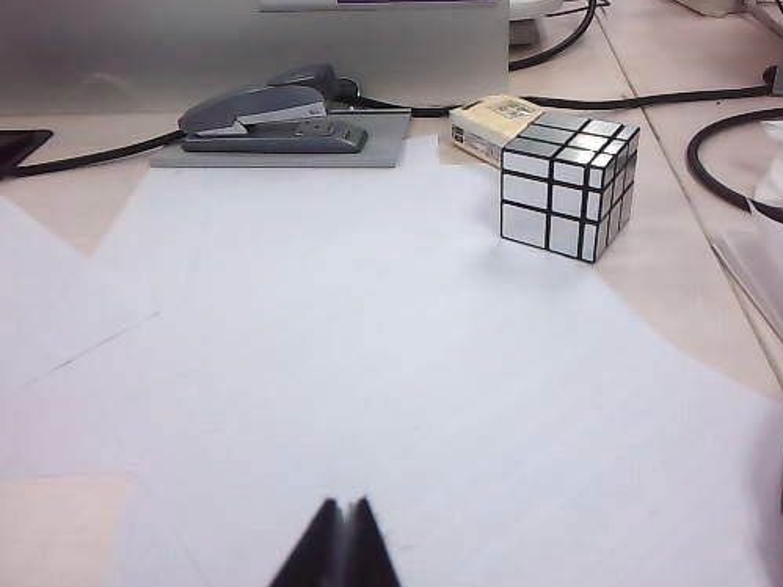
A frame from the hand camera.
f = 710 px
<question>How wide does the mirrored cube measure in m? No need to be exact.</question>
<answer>Maybe 0.08 m.</answer>
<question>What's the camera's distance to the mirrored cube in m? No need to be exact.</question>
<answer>Close to 0.37 m.</answer>
